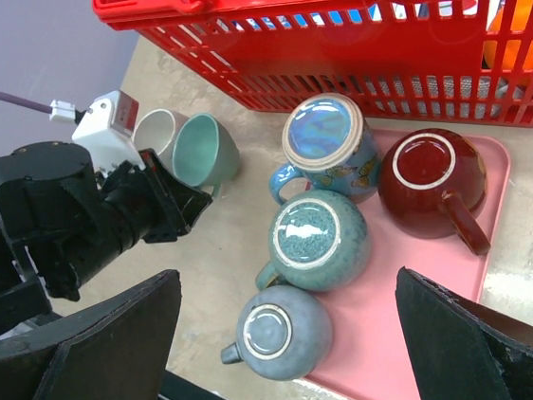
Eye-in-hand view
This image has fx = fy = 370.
Q: To get to the red mug at (x=432, y=175) in this view, which way must the teal mug at (x=205, y=151) slide, left or right?
A: right
Q: Does the distance from the fingertips to the handle at (x=468, y=229), in a straight line, come to more than 10 cm?
A: yes
Q: which way does the handle at (x=468, y=229) move in the image to get to the teal mug at (x=205, y=151), up or down?
A: up
Q: would the red mug at (x=432, y=175) travel farther from the camera or closer to it on its way to the teal mug at (x=205, y=151)?
A: farther
